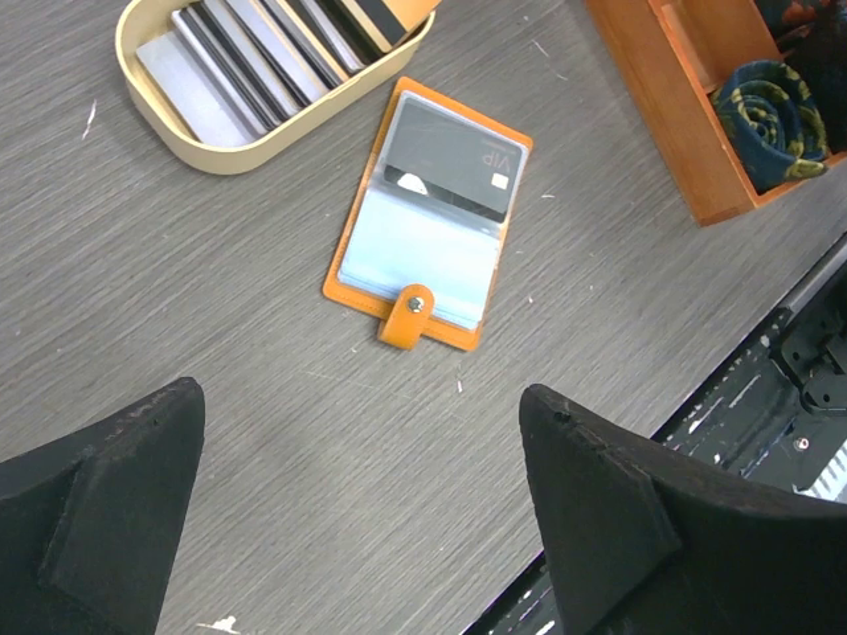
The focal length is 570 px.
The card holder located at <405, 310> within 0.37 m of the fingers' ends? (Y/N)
Y.
